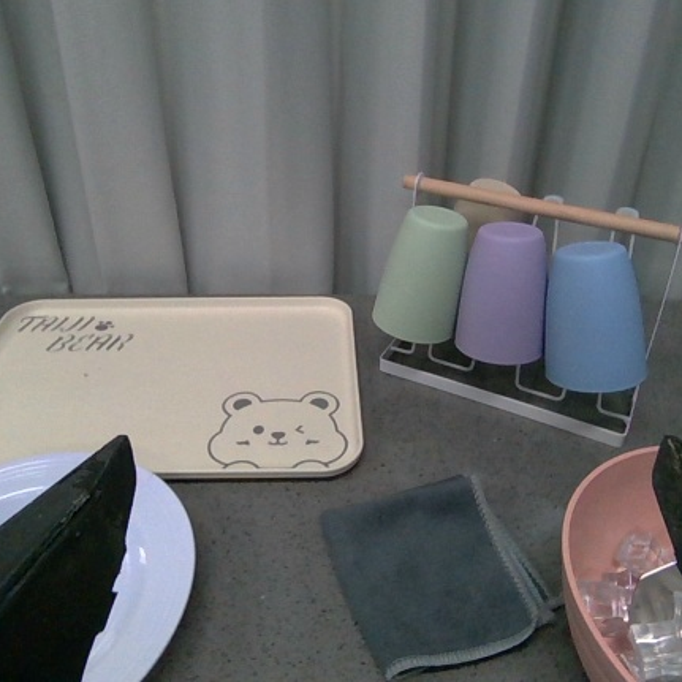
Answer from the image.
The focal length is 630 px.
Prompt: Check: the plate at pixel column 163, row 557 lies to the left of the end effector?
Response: Yep

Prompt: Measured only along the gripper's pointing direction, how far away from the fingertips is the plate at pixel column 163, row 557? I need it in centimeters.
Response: About 19.3 centimeters

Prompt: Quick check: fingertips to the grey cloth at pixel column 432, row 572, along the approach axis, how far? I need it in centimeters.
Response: About 19.8 centimeters

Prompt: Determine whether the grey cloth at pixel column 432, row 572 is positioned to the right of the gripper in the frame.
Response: Yep

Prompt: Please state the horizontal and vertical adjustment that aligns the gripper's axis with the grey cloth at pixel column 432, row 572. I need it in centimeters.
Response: 6.0 centimeters to the right, 28.9 centimeters down

